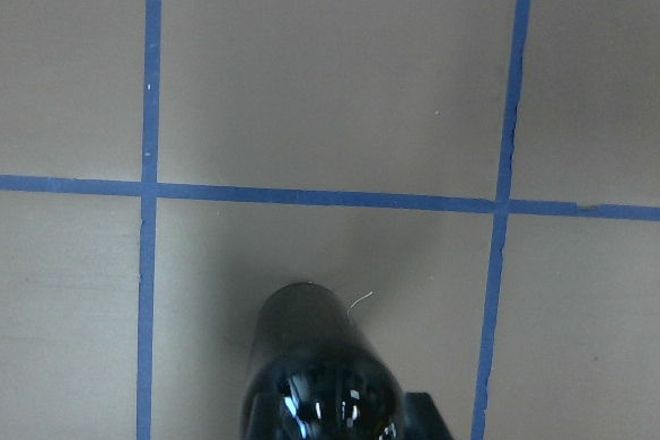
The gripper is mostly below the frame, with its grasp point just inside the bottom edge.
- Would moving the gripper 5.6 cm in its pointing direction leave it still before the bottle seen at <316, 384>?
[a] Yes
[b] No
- [b]
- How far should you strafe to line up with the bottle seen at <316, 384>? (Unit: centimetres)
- left 0.7 cm
